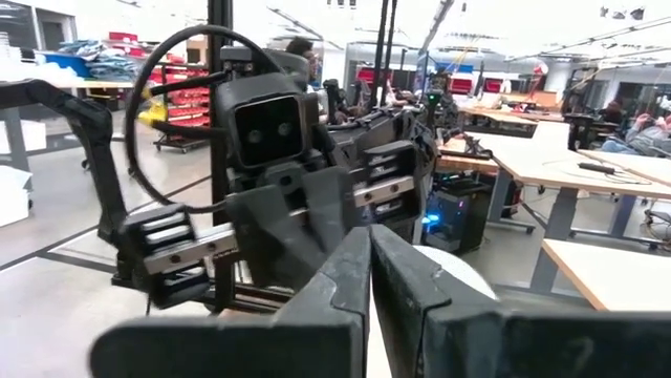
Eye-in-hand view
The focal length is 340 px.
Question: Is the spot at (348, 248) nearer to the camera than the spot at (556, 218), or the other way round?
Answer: the spot at (348, 248)

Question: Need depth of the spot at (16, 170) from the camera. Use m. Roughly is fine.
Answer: 2.3 metres

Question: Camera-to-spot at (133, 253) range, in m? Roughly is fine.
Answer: 0.2 metres

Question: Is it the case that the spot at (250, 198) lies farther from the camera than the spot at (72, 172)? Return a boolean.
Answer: false

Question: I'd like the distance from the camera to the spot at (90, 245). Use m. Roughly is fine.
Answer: 2.2 metres

